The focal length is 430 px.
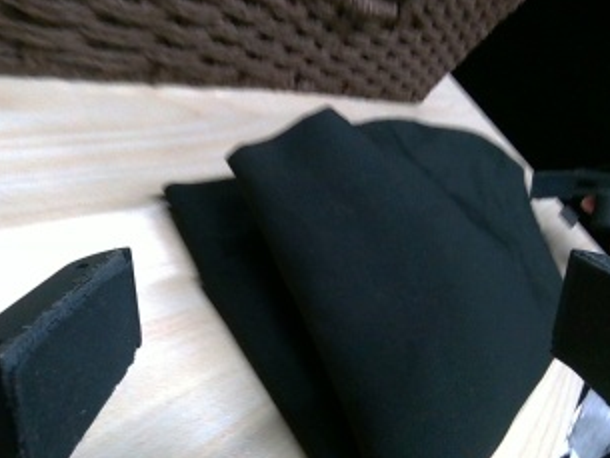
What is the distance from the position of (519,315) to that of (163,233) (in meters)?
0.154

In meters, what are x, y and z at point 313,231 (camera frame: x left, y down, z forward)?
(-0.003, 0.001, 0.136)

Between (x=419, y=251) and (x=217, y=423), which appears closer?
(x=217, y=423)

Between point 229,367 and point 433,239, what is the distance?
0.084 m

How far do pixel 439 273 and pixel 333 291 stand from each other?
4.3 cm

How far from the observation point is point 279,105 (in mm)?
261

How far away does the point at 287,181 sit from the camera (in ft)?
0.459

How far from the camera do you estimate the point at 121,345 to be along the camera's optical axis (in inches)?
3.19

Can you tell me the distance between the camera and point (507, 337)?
0.557 feet

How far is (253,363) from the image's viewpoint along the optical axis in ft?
0.472

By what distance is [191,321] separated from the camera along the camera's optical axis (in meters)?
0.141

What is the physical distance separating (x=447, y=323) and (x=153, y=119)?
146 millimetres

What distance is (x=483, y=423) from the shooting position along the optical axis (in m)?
0.146

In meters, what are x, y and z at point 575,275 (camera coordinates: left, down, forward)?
(-0.053, 0.009, 0.085)

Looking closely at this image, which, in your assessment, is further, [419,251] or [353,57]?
[353,57]

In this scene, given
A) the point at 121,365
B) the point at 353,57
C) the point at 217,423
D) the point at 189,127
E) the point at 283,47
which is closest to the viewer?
the point at 121,365

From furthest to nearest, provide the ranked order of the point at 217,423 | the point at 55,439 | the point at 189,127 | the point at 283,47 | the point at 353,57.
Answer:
1. the point at 353,57
2. the point at 283,47
3. the point at 189,127
4. the point at 217,423
5. the point at 55,439

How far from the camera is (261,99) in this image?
0.253 m

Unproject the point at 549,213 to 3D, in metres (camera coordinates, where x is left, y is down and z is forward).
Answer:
(-0.258, -0.017, 0.455)

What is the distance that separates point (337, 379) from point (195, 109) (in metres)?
0.147

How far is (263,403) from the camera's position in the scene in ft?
0.453

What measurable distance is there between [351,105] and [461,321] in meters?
0.216
